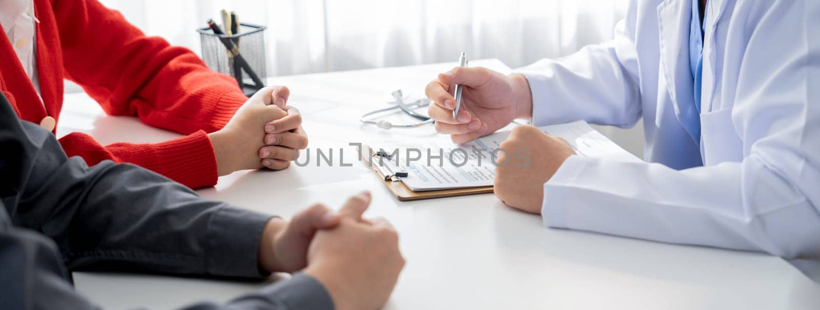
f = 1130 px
less depth (the clipboard at pixel [404, 188] vs the stethoscope): clipboard
the mesh pen holder at pixel [245, 49] physical width (meters): 0.1
length estimate for the white paper form (meters): 0.3
